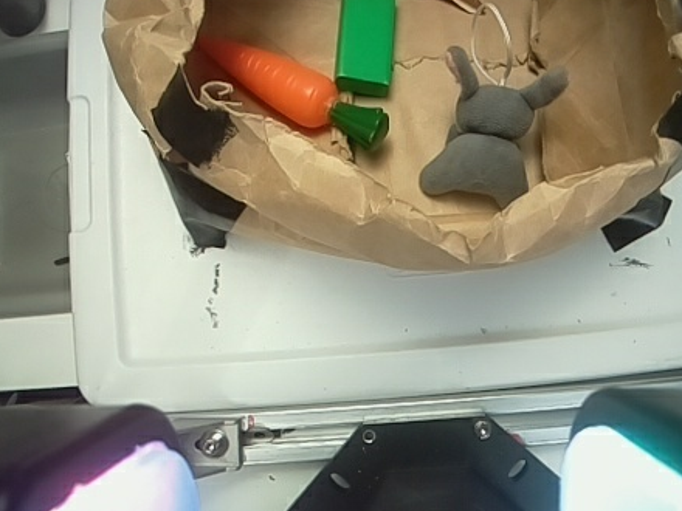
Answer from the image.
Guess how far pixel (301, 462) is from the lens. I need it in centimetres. 28.3 cm
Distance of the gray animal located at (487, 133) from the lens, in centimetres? 25.0 cm
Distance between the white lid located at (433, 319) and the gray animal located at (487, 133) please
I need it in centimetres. 10.3 cm
